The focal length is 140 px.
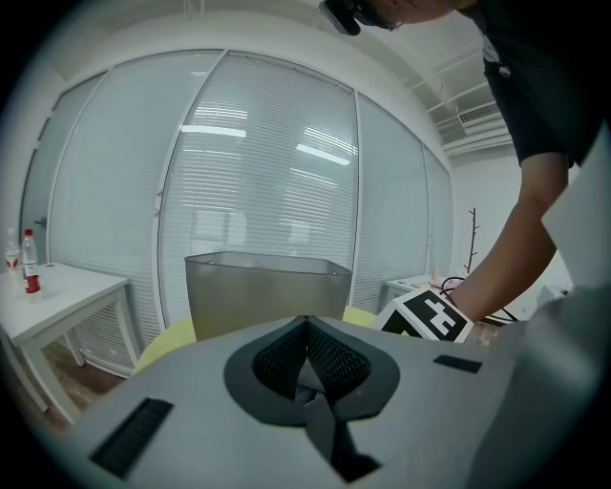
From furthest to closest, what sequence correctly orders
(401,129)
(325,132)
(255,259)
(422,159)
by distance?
(422,159)
(401,129)
(325,132)
(255,259)

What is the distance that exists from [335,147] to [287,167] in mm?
364

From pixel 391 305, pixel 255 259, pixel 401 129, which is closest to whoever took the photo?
pixel 391 305

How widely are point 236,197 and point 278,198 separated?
205 millimetres

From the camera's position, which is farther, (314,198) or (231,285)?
(314,198)

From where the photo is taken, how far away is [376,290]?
3.274 ft

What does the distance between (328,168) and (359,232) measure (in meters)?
0.435

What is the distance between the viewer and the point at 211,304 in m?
0.230

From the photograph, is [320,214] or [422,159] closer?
[320,214]

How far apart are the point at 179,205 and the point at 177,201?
1.02 inches

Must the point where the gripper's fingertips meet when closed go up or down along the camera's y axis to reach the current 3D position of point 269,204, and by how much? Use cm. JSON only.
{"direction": "up", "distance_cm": 26.1}

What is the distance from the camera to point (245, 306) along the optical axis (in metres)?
0.235

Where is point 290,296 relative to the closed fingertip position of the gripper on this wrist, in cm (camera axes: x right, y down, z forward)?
(-3.5, 3.4, 13.2)

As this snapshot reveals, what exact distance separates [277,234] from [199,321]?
20.82 inches

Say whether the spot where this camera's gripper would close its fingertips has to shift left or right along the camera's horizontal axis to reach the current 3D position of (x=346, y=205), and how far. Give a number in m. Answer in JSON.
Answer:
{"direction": "right", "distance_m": 0.238}

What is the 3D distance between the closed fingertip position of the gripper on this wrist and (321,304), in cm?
15.3

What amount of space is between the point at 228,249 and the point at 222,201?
228 mm

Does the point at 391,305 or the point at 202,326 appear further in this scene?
the point at 202,326

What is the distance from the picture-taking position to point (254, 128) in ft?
2.027

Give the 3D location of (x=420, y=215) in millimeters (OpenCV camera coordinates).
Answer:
(1120, -306, 1177)

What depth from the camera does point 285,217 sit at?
28.43 inches

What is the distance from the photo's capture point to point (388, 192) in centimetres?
97.8

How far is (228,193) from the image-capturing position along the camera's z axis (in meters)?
0.613

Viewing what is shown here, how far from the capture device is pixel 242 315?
0.773ft

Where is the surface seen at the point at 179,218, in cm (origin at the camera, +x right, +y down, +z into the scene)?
(-58.5, -13.2, 53.7)

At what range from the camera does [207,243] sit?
1.957ft

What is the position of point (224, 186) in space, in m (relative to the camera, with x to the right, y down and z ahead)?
(-0.385, -0.285, 0.603)
